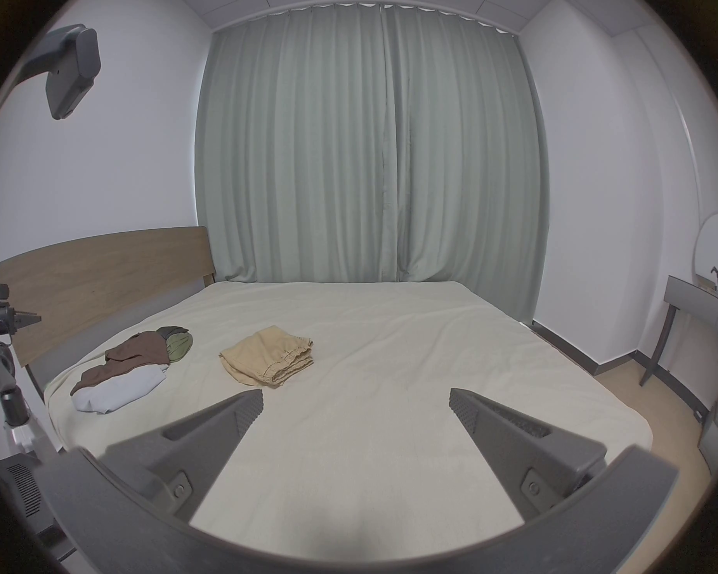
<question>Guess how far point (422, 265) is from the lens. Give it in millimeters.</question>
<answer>1436 mm</answer>
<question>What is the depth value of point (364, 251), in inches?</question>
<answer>57.6 in</answer>
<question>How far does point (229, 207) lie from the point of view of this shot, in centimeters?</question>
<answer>130.9 cm</answer>
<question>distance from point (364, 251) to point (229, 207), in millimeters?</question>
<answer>1091 mm</answer>
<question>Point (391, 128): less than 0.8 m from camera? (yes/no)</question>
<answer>No</answer>
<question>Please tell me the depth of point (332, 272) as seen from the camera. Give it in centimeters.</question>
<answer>150.5 cm</answer>
